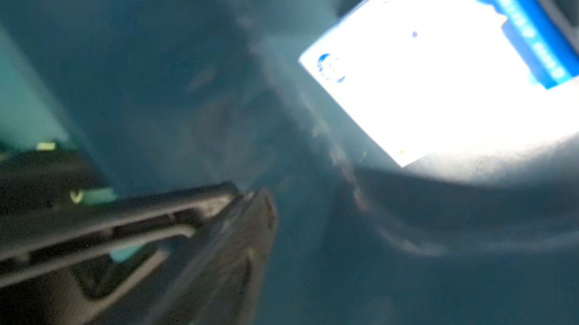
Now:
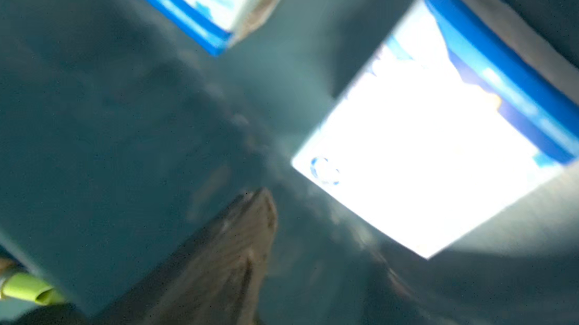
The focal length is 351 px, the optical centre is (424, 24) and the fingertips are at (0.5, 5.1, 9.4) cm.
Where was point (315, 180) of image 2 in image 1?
[319, 77]
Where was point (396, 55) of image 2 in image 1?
out of view
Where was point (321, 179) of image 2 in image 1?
[325, 76]
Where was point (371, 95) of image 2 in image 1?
[392, 1]
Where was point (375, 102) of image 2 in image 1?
[393, 9]
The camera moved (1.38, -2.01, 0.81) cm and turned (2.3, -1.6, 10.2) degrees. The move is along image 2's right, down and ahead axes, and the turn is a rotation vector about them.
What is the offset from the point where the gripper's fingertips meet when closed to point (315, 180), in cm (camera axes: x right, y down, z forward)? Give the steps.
Same point in image 1: (319, 77)
Lens distortion: small, but non-square pixels can throw off triangulation
Estimated depth ≈ 11.9 cm
Right of the camera ≈ -3.7 cm
Down from the camera ≈ 5.0 cm
From the fingertips = (right, down, depth) - fingertips = (-3.7, 5.0, 11.9) - (0.5, 5.1, 9.4) = (-4.2, -0.1, 2.5) cm
Is that point where the fingertips would close? no
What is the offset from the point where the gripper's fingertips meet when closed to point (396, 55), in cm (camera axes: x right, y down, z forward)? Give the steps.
Same point in image 1: out of view, so can't triangulate
Estimated depth ≈ 9.5 cm
Right of the camera = (x - centre x) * depth / focal length = (396 - 424) * 9.5 / 351 = -0.8 cm
Down from the camera = (y - centre y) * depth / focal length = (55 - 24) * 9.5 / 351 = 0.8 cm
From the fingertips = (right, down, depth) - fingertips = (-0.8, 0.8, 9.5) - (0.5, 5.1, 9.4) = (-1.3, -4.3, 0.1) cm
Is that point where the fingertips would close? no
